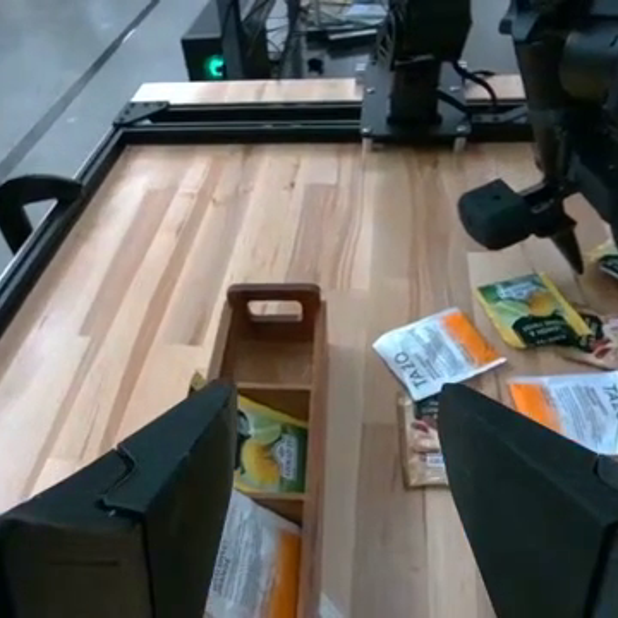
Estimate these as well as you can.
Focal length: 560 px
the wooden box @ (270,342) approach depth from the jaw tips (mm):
316
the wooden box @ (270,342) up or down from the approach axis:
down
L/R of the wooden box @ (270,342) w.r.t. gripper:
left
